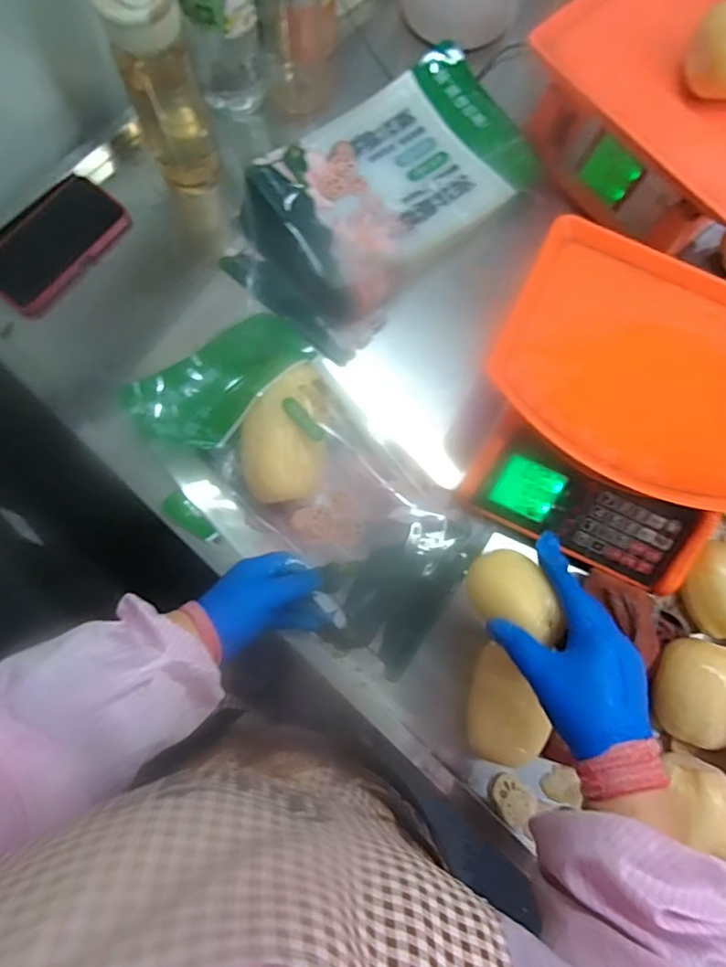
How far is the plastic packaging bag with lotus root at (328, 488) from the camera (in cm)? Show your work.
Opposite edges: (139, 379), (406, 670)
Real size ≈ 38.7 cm
Size in the image = √((406 − 139)² + (670 − 379)²) = 395 px
Focal length ≈ 560 px
Depth = focal length × real size / size in the image = 560 × 38.7 / 395 = 54.9 cm
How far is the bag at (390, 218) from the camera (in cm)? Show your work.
Opposite edges: (255, 299), (480, 82)
Real size ≈ 36.4 cm
Size in the image = √((480 − 255)² + (299 − 82)²) = 313 px
Depth = focal length × real size / size in the image = 560 × 36.4 / 313 = 65.1 cm
